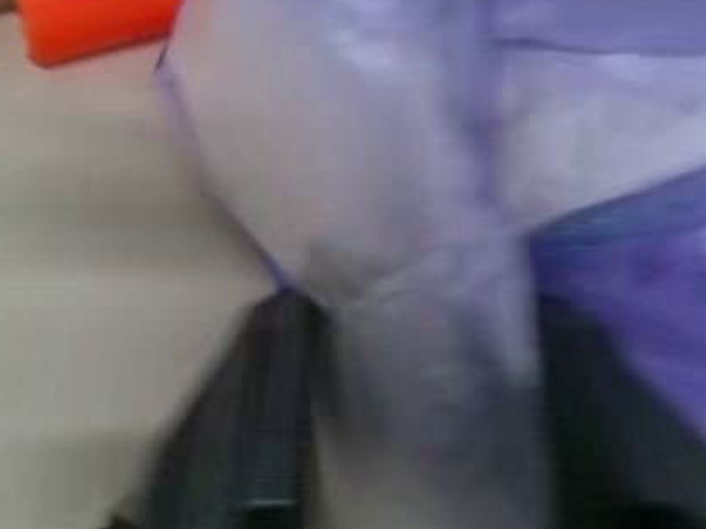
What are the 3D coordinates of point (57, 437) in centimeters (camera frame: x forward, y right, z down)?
(8.3, -3.8, 2.2)

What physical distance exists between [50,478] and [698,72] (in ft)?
0.348

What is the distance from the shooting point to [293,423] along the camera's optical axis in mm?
65

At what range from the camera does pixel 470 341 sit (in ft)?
0.236

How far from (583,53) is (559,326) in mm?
45

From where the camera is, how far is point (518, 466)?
0.070 metres

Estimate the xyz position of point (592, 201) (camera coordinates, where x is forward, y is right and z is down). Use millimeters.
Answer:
(93, 32, -9)

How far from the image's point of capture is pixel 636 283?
95mm

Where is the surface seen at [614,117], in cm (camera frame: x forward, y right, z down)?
(9.7, 3.6, -2.1)

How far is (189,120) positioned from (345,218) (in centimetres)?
3.3

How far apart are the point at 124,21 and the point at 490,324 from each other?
0.256 feet

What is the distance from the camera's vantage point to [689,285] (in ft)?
0.322

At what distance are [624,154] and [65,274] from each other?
7.9 centimetres

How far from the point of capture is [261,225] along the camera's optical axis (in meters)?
0.094

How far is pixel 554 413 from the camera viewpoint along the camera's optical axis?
0.213 feet

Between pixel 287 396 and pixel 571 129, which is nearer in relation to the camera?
pixel 287 396

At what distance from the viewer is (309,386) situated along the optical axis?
0.224ft

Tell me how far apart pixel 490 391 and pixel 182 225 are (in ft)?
0.172

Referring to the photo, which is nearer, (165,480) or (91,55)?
(165,480)

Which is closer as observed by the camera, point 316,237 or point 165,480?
point 165,480

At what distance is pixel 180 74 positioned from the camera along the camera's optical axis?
0.333 ft
